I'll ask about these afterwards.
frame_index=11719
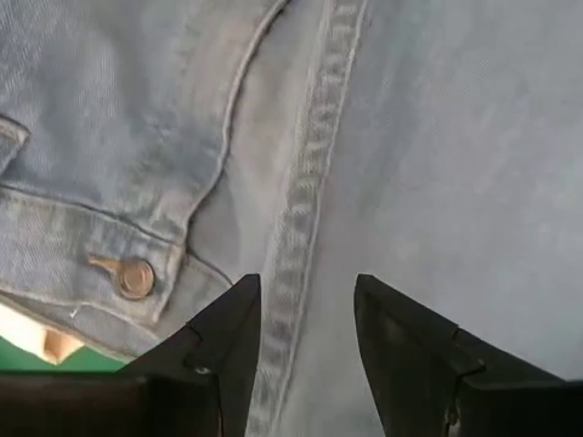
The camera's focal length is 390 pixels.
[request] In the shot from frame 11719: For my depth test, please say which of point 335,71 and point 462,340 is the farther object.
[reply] Point 335,71, I'd say.
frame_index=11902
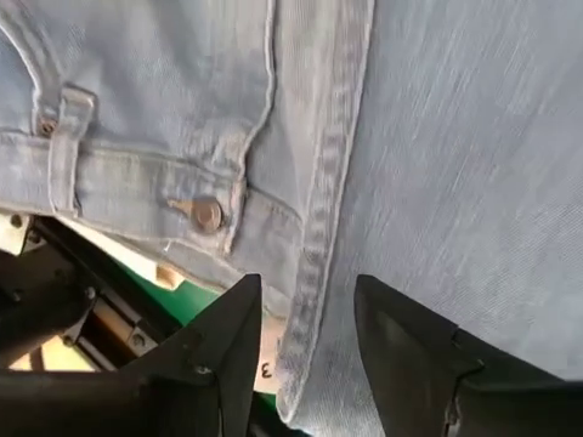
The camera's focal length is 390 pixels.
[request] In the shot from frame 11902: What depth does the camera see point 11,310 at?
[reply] Point 11,310 sits about 19.8 cm away.
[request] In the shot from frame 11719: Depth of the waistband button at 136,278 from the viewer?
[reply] Roughly 16.4 cm from the viewpoint.
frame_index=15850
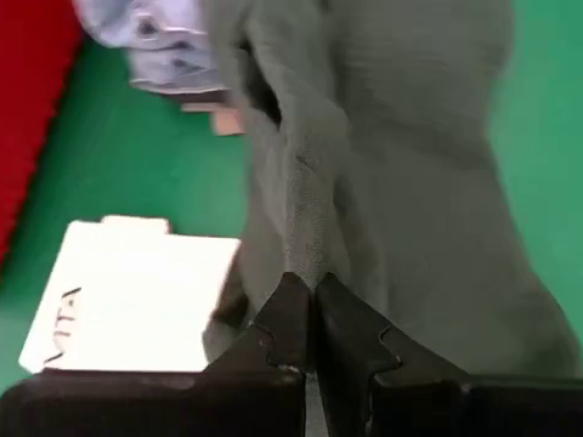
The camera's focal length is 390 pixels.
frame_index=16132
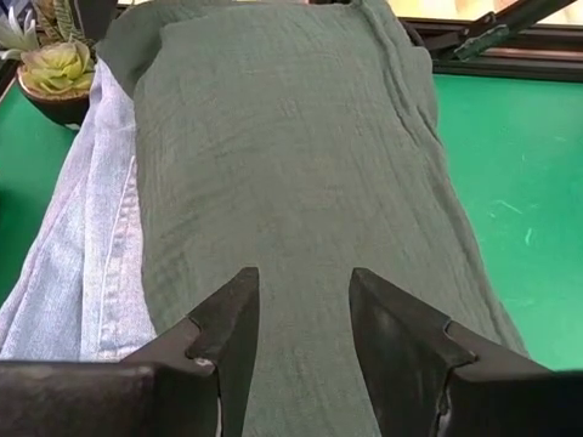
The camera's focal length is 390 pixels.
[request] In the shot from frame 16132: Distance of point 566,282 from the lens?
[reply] Its depth is about 32.0 cm.
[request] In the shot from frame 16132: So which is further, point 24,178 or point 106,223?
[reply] It would be point 24,178.
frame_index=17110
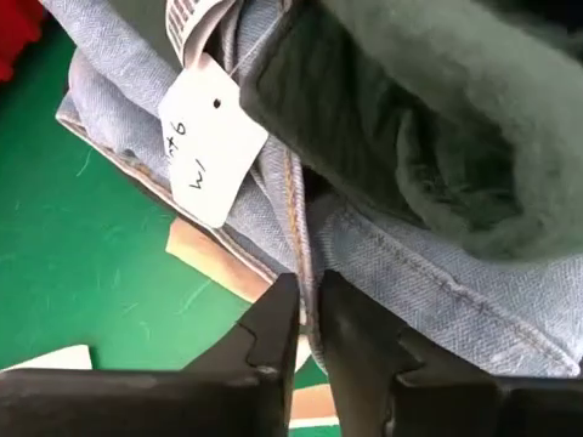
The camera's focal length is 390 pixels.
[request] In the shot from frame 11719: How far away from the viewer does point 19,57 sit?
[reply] Estimated at 13.8 cm.
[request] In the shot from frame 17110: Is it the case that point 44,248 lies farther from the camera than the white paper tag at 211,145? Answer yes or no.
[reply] yes
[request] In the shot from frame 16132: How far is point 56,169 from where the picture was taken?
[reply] It's about 36.3 cm away.
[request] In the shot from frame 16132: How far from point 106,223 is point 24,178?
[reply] I get 19.8 cm.
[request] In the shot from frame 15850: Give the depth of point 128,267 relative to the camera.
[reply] 34.3 cm from the camera.
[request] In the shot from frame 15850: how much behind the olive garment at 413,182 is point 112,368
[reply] I'd say 5.8 cm.
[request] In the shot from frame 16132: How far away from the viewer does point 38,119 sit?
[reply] 39.3 cm, roughly.
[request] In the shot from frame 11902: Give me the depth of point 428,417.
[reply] Maybe 6.4 cm.
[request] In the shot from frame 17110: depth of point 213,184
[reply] 11.8 cm, roughly.
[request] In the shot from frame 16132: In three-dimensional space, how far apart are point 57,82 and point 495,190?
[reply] approx 39.8 cm
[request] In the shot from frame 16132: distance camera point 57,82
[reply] Around 32.9 cm.
